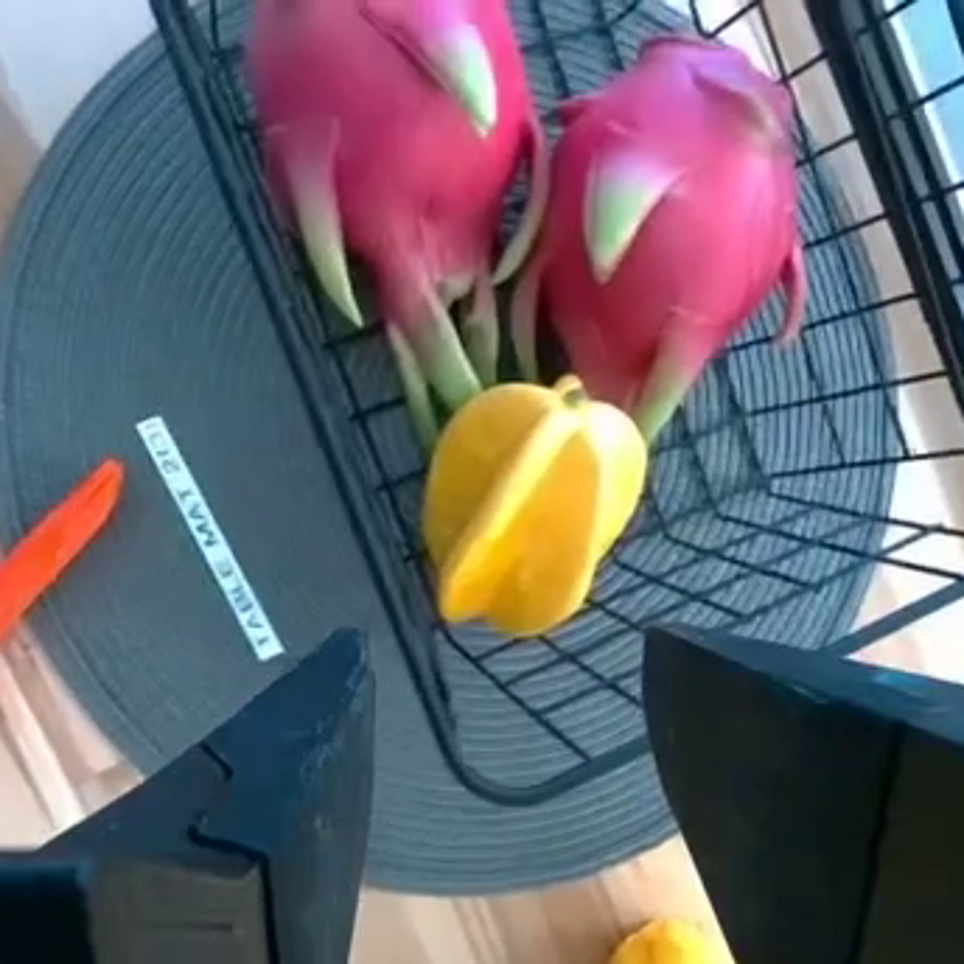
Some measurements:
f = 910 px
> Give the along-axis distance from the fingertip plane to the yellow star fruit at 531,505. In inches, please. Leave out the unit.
6.8
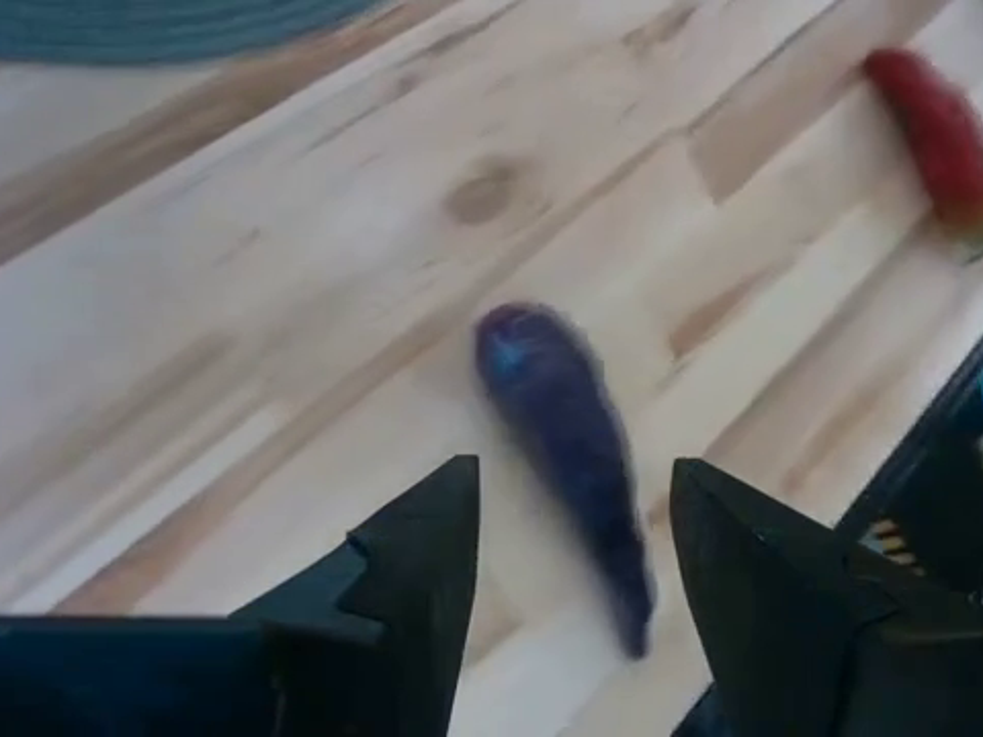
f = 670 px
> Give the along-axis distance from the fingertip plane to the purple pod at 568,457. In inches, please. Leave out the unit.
4.7
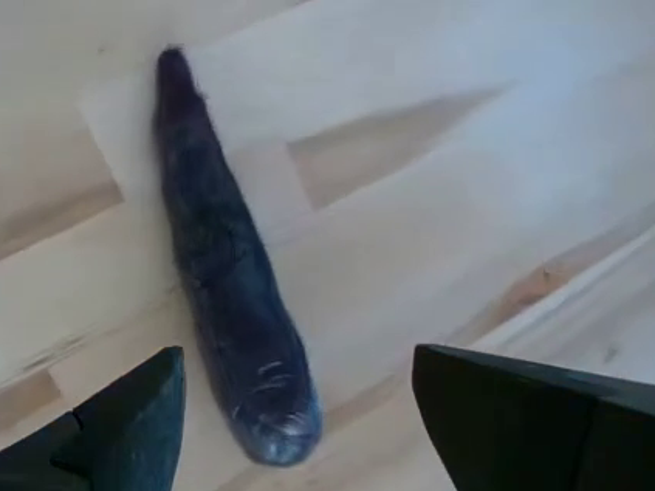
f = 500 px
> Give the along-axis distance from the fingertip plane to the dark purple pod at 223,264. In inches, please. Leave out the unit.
2.9
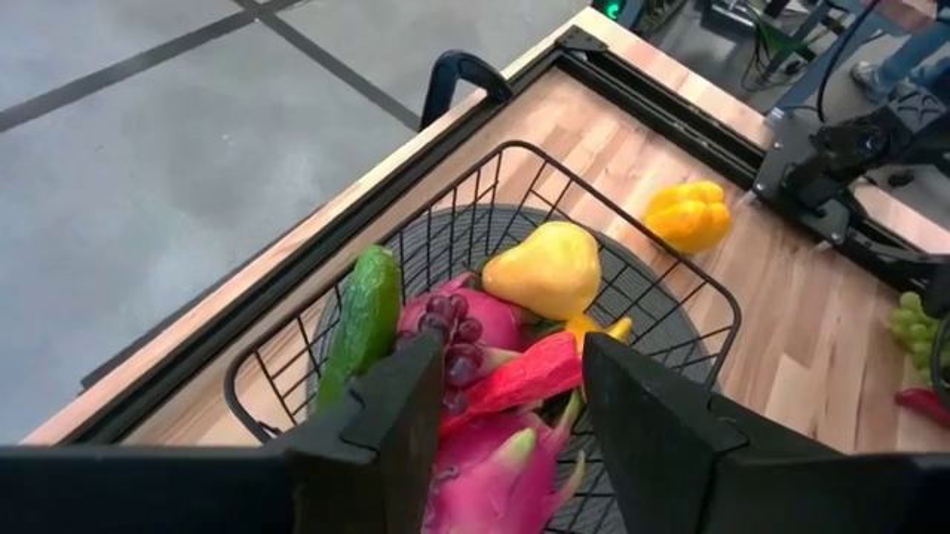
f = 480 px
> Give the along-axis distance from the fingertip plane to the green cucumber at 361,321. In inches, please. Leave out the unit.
6.4
